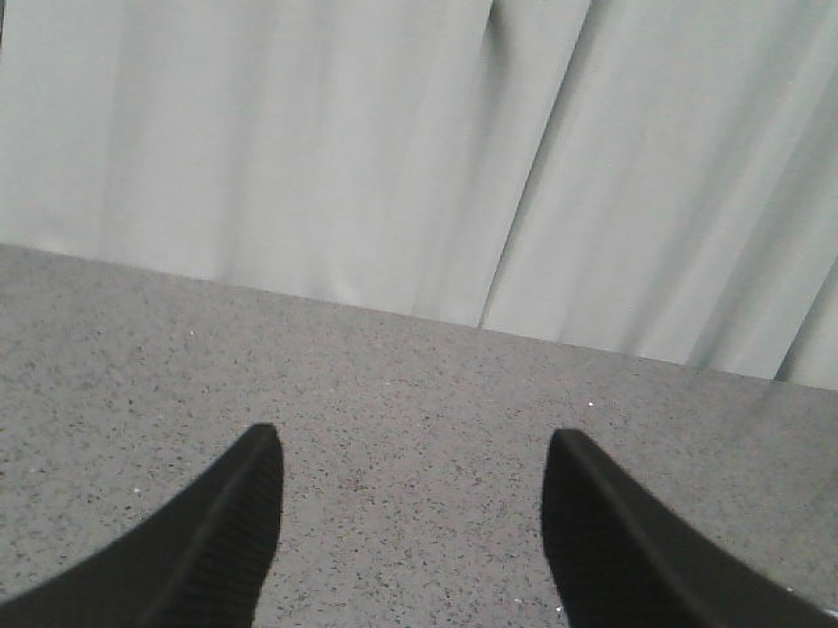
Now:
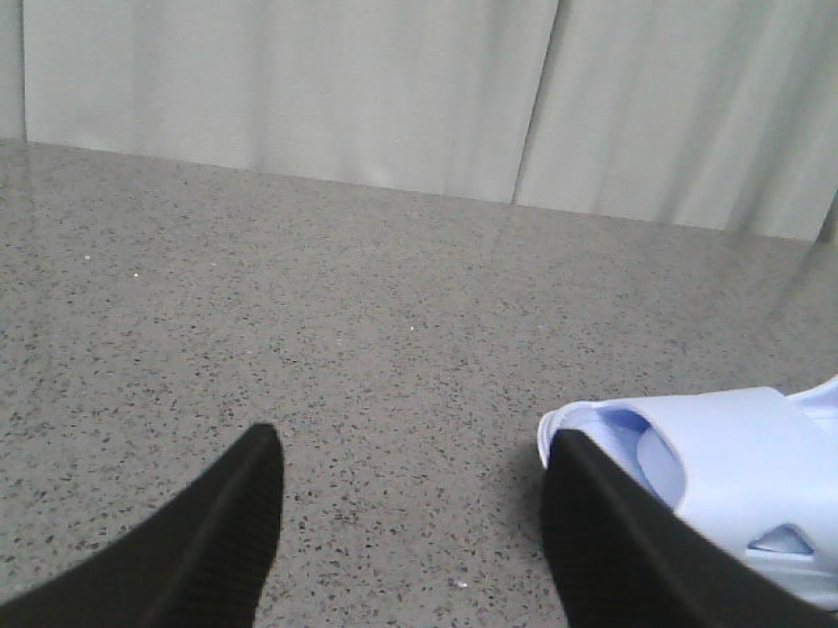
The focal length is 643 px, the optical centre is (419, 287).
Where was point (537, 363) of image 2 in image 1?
[482, 548]
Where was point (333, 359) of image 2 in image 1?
hidden
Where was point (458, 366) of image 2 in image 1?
[400, 555]
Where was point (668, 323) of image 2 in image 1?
hidden
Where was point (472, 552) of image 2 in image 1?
out of view
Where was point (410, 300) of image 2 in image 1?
[360, 460]
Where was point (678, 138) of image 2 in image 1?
[647, 273]
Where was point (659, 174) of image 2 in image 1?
[626, 305]
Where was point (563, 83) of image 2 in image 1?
[538, 219]
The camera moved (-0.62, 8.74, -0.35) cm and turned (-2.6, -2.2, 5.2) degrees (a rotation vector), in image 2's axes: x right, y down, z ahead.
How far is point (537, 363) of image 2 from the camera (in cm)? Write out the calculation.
Match in image 1: (482, 548)
Lens distortion: small
With the camera's turn undone = (482, 548) rotated by (2.6, 2.2, -5.2) degrees = (528, 508)
Parallax in y = 508 - 363 = 145 px
Pixels from centre = 508 - 287 = 221 px
Depth = (focal length * move down - pixels from centre * move ahead) / parallax = (643 * 8.74 - 221 * (-0.35)) / 145 = (5619.82 - (-77.35)) / 145 = 5697.17 / 145 = 39.3 cm
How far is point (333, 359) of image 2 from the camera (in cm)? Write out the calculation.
Match in image 1: hidden, so can't triangulate
Depth ≈ 35.4 cm
